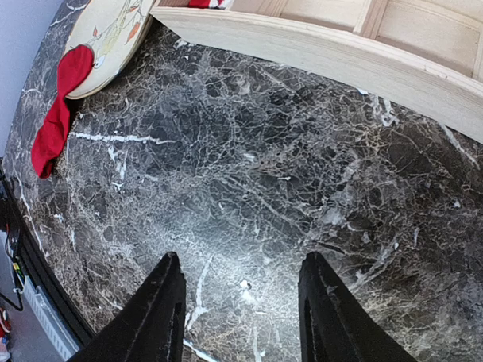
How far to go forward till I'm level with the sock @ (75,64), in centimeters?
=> 27.0 centimeters
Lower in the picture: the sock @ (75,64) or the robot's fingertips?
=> the robot's fingertips
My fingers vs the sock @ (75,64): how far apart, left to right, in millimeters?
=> 221 millimeters to the left
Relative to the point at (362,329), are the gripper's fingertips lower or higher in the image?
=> higher
